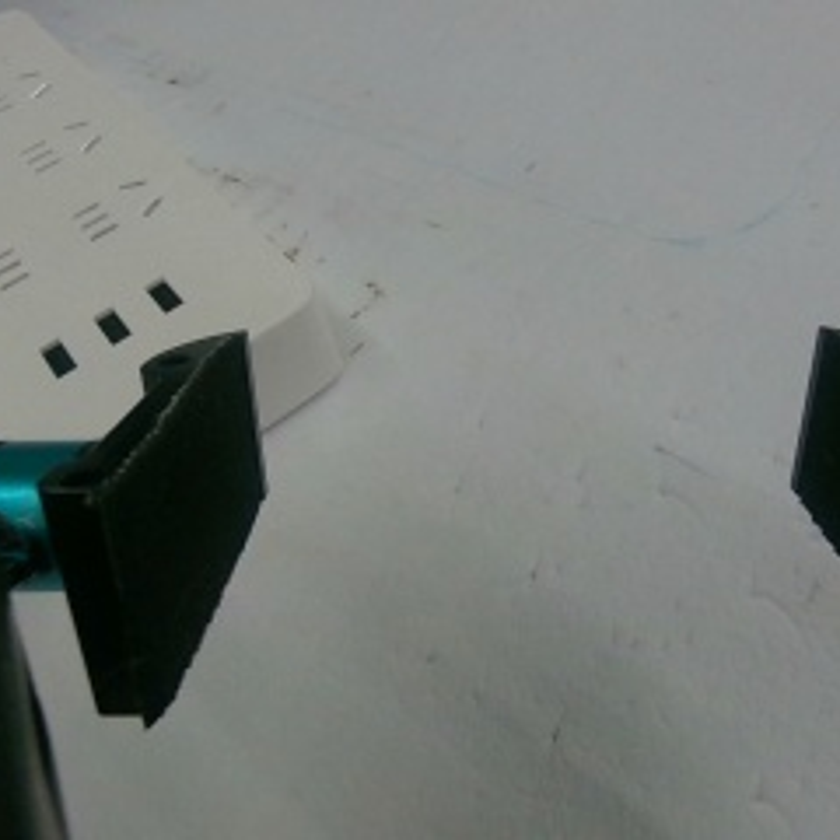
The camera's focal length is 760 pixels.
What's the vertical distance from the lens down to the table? ~153 mm
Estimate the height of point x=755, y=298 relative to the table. ~0 mm
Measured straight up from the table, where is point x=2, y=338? ~29 mm
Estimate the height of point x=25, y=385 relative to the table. ~29 mm
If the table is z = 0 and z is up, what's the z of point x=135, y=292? ~29 mm
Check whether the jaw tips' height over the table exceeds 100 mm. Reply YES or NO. NO
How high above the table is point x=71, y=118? ~29 mm
